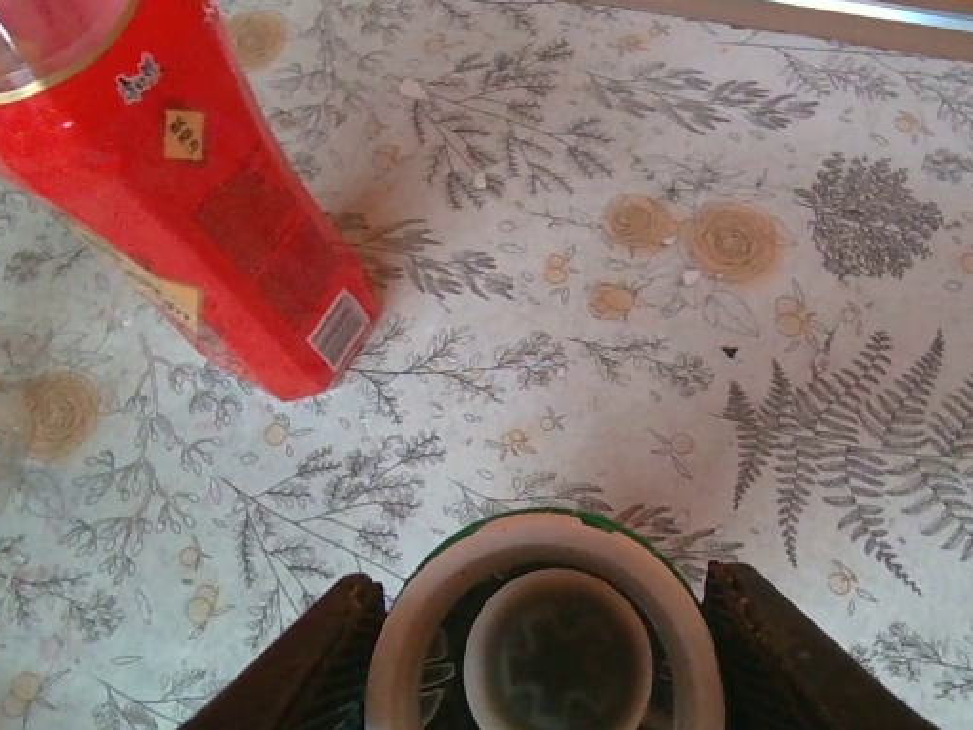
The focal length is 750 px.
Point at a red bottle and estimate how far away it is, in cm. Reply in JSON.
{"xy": [77, 69], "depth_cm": 14.5}
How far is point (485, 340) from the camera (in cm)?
30.5
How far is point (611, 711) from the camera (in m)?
0.083
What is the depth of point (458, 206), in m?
0.330
